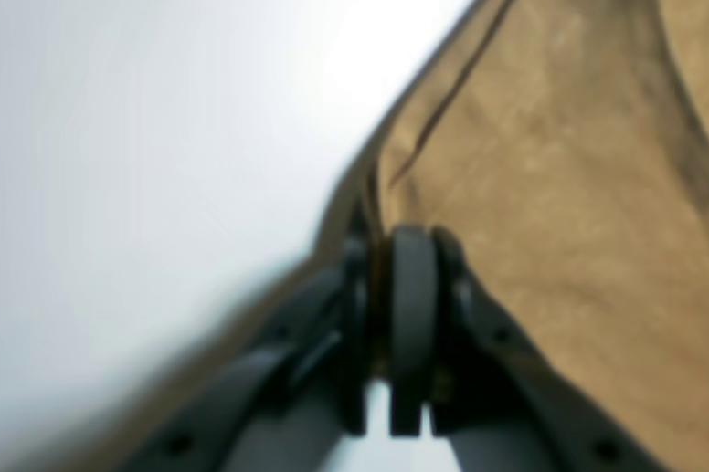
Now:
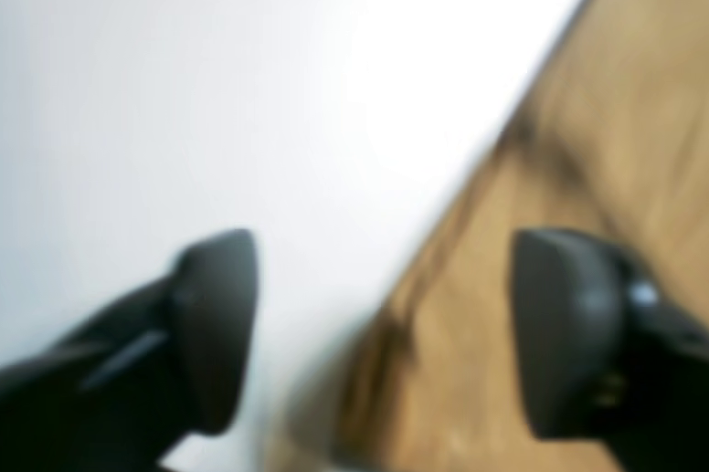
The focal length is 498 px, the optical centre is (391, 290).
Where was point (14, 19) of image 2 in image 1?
out of view
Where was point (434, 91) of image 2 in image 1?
[163, 143]
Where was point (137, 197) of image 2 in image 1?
out of view
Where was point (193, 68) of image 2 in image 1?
out of view
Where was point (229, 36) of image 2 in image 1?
out of view
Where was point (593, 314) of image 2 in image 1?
moved
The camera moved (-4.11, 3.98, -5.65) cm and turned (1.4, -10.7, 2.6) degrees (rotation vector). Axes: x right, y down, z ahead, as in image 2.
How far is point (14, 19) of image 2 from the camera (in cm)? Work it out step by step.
Same point in image 1: out of view, so can't triangulate
Depth ~ 13.2 cm
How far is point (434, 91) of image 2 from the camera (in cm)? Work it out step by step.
Same point in image 1: (163, 143)
Lens distortion: small
Corrected for the turn = (163, 143) rotated by (-1.4, 10.7, -2.6) degrees = (263, 173)
Parallax in x = 263 - 434 = -171 px
Pixels from centre = 263 - 391 = -128 px
Depth = (focal length * move right - pixels from centre * move ahead) / parallax = (498 * (-4.11) - (-128) * (-5.65)) / (-171) = (-2046.78 - 723.2) / (-171) = -2769.98 / (-171) = 16.2 cm
